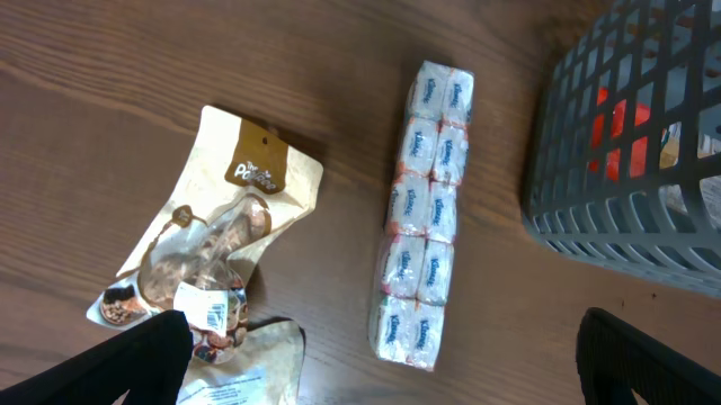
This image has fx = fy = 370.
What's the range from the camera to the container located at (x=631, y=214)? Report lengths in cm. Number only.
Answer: 22.0
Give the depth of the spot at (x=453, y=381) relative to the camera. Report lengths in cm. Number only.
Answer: 37.0
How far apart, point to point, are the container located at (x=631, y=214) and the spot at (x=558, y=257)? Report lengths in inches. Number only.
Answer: 7.6
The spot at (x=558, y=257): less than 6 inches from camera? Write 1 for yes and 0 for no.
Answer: 0
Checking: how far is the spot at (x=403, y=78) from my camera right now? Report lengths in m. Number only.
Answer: 0.413
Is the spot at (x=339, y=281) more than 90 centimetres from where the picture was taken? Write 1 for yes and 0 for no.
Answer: 0
